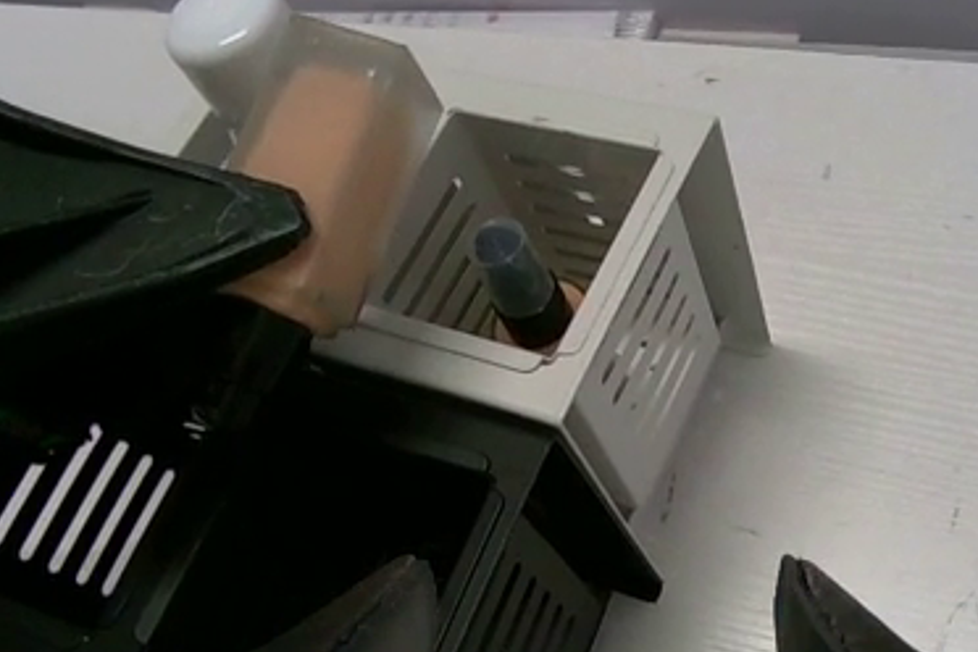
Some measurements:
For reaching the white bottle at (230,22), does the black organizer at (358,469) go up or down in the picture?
up
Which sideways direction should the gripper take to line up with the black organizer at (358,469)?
left
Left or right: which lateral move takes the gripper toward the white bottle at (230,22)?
left
